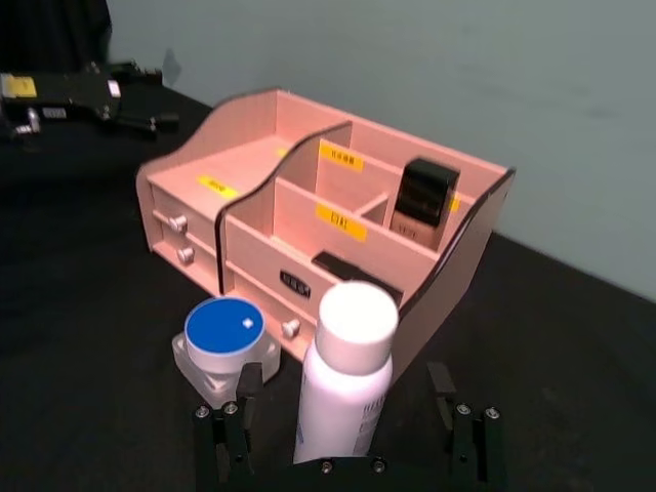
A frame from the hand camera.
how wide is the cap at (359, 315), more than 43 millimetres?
No
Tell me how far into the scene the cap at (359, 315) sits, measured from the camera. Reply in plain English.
The cap at (359, 315) appears at a camera distance of 173 millimetres.
